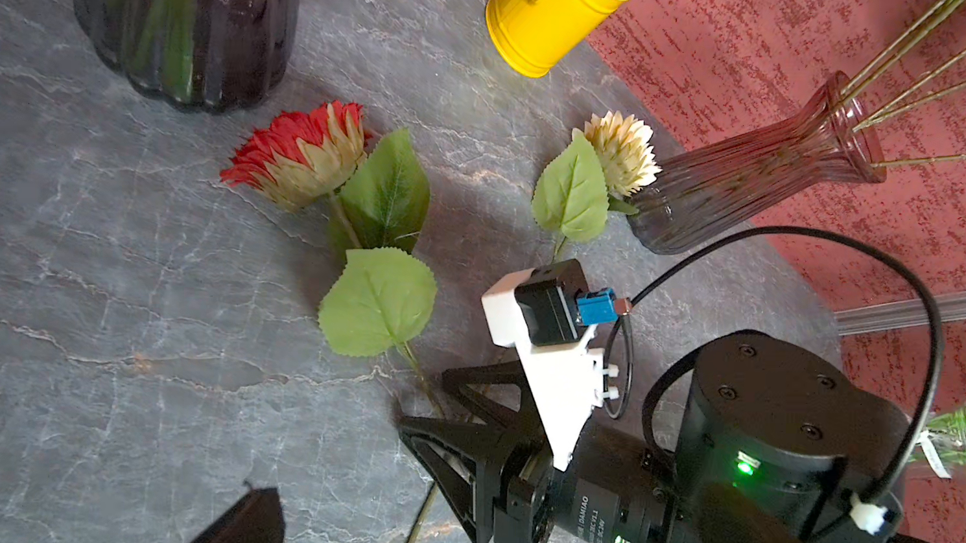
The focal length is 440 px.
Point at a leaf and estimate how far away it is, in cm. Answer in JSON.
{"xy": [376, 306], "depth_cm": 25.2}
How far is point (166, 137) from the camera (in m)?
0.251
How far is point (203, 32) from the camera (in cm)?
21.0
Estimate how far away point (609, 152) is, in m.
0.435
